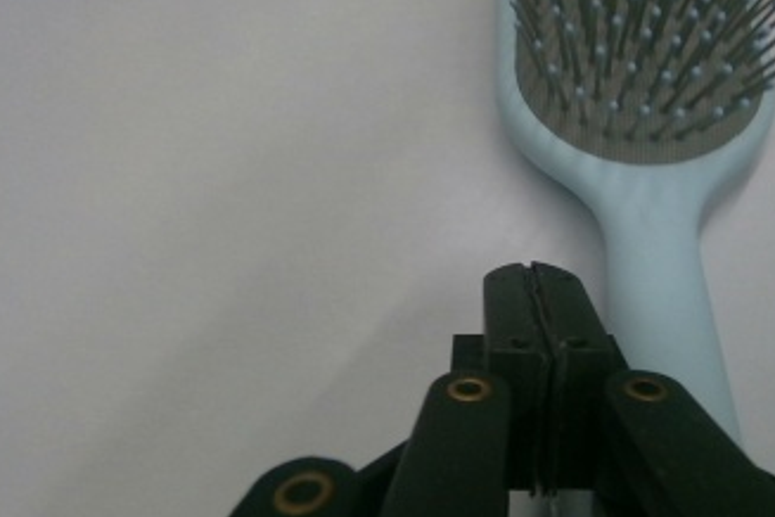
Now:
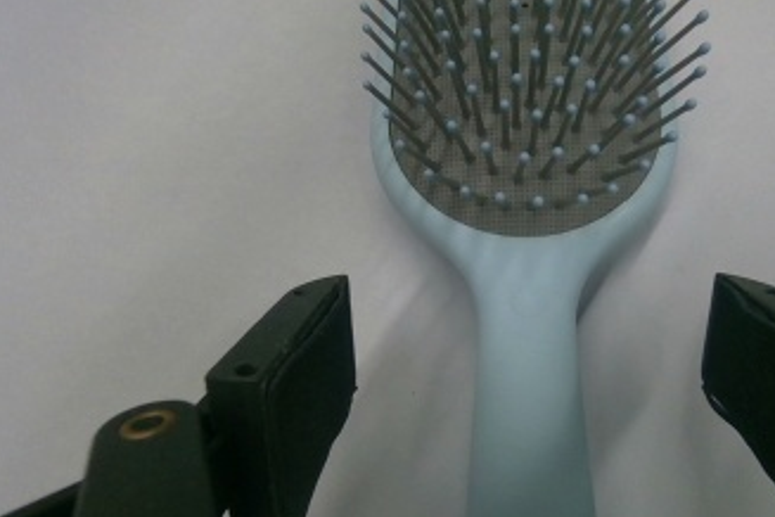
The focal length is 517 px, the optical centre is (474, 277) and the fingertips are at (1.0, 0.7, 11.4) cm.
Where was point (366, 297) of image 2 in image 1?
[486, 233]
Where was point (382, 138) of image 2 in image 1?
[511, 85]
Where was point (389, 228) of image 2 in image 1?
[506, 174]
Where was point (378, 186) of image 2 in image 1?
[499, 131]
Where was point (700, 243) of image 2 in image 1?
out of view
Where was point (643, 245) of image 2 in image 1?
[742, 191]
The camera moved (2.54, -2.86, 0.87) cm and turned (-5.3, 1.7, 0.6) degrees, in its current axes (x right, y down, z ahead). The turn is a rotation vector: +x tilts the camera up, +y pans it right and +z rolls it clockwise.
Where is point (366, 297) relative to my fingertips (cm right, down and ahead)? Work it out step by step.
Match in image 1: (486, 233)
Lens distortion: small
Without the rotation = (486, 233) rotated by (5.3, -1.7, -0.6) degrees = (470, 184)
Shift in y = 184 - 297 = -113 px
Pixels from centre = 184 - 277 = -93 px
Depth = (focal length × move down - pixels from centre × move ahead) / shift = (517 × (-2.86) - (-93) × 0.87) / (-113) = (-1478.62 - (-80.91)) / (-113) = -1397.71 / (-113) = 12.4 cm
Right of the camera = (x - centre x) × depth / focal length = (366 - 474) × 12.4 / 517 = -2.6 cm
Down from the camera = (y - centre y) × depth / focal length = (297 - 277) × 12.4 / 517 = 0.5 cm
Offset = (right, down, depth) - fingertips = (-2.6, 0.5, 12.4) - (1.0, 0.7, 11.4) = (-3.6, -0.2, 1.0) cm
Between the fingers? maybe
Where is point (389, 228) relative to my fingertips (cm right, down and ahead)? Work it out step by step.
Match in image 1: (506, 174)
Lens distortion: small
Without the rotation = (506, 174) rotated by (5.3, -1.7, -0.6) degrees = (490, 123)
Shift in y = 123 - 228 = -105 px
Pixels from centre = 123 - 277 = -154 px
Depth = (focal length × move down - pixels from centre × move ahead) / shift = (517 × (-2.86) - (-154) × 0.87) / (-105) = (-1478.62 - (-133.98)) / (-105) = -1344.64 / (-105) = 12.8 cm
Right of the camera = (x - centre x) × depth / focal length = (389 - 474) × 12.8 / 517 = -2.1 cm
Down from the camera = (y - centre y) × depth / focal length = (228 - 277) × 12.8 / 517 = -1.2 cm
Offset = (right, down, depth) - fingertips = (-2.1, -1.2, 12.8) - (1.0, 0.7, 11.4) = (-3.1, -1.9, 1.4) cm
Between the fingers? no
